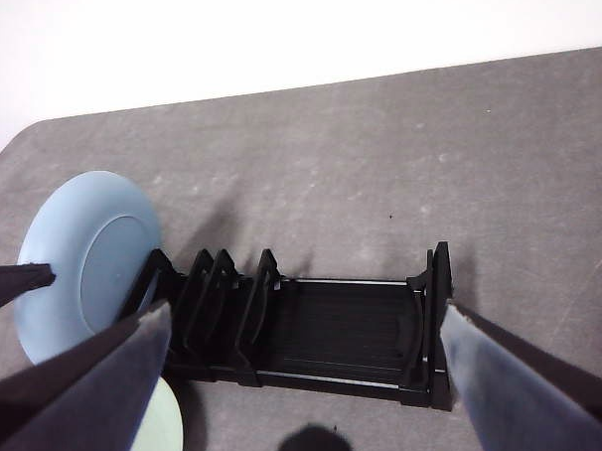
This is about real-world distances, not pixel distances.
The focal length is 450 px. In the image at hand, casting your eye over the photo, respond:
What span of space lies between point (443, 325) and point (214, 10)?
0.679 meters

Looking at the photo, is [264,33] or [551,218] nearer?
[551,218]

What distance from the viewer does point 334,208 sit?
556mm

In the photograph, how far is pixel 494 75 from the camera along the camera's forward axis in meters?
0.626

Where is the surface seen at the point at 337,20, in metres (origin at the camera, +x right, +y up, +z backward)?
(0.053, 0.300, -0.655)

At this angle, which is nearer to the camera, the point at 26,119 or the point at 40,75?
the point at 40,75

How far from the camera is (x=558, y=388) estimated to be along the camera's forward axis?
83 millimetres

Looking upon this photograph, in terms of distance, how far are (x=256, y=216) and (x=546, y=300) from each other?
0.344 m

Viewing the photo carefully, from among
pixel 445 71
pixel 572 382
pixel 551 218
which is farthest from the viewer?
pixel 445 71

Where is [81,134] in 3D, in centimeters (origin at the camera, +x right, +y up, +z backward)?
(-41.3, 17.2, -85.6)

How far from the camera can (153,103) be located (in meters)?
0.852

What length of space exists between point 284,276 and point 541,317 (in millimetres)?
251

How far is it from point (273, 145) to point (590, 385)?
2.008 ft

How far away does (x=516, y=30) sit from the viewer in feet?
2.009

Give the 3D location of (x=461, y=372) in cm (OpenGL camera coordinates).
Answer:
(4.2, -3.8, -11.7)

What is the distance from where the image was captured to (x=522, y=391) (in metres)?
0.092

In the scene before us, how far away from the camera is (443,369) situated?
32.1 cm

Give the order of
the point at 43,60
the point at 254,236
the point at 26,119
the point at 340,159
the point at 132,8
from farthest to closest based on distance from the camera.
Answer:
1. the point at 26,119
2. the point at 43,60
3. the point at 132,8
4. the point at 340,159
5. the point at 254,236

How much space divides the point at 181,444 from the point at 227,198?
0.323 metres

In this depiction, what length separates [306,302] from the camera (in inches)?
18.61

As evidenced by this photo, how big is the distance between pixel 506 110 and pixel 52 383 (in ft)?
1.994

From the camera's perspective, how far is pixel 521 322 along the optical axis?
0.402 m

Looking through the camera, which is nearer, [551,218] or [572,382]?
[572,382]
